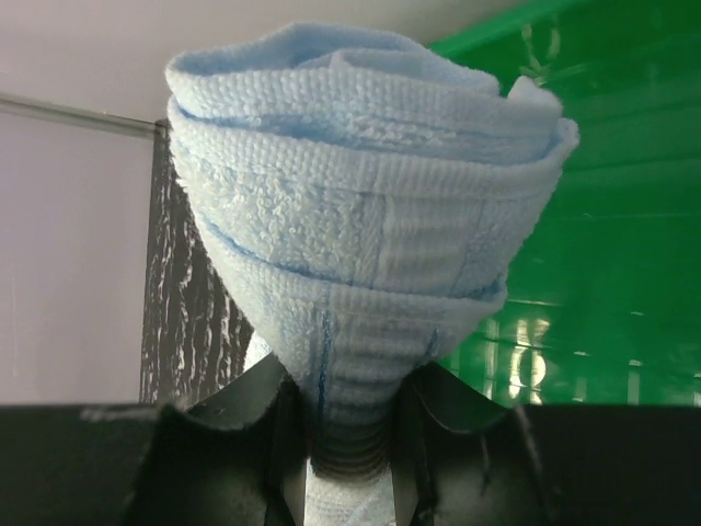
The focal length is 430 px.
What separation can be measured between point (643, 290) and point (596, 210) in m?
0.05

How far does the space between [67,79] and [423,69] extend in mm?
701

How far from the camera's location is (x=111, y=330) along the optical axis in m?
0.90

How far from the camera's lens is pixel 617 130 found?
22.4cm

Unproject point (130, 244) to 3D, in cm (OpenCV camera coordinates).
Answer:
(-47.1, -4.8, 89.6)

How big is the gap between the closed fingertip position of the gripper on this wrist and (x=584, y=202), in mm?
167

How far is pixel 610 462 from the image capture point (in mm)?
31

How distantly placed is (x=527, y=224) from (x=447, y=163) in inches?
0.97

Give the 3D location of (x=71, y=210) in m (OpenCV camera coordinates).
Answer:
(-0.546, -0.110, 0.819)

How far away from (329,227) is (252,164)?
1.6 cm

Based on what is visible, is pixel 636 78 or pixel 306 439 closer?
pixel 306 439

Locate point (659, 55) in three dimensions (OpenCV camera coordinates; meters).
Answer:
(0.150, -0.105, 0.209)

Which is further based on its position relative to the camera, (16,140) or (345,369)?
(16,140)

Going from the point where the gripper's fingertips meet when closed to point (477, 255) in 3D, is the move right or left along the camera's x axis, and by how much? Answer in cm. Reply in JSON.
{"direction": "right", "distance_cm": 2.4}

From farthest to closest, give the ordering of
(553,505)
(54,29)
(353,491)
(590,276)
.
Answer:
(54,29) → (590,276) → (353,491) → (553,505)

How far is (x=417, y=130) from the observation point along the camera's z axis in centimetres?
6.7

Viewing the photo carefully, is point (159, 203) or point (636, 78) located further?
point (159, 203)

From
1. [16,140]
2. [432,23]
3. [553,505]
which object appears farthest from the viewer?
[16,140]

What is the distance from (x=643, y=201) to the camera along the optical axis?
0.709ft

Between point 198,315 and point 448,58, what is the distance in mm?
545

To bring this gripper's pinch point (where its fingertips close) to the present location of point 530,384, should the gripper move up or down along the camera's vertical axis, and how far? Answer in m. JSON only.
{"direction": "down", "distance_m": 0.051}

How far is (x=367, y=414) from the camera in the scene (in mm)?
93

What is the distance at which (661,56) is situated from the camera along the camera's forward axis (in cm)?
20.9

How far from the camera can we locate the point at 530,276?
0.26 m

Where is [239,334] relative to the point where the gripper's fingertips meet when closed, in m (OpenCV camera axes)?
(-0.148, 0.068, 0.407)

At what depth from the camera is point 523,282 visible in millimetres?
264

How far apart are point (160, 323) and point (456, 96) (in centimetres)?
84.2
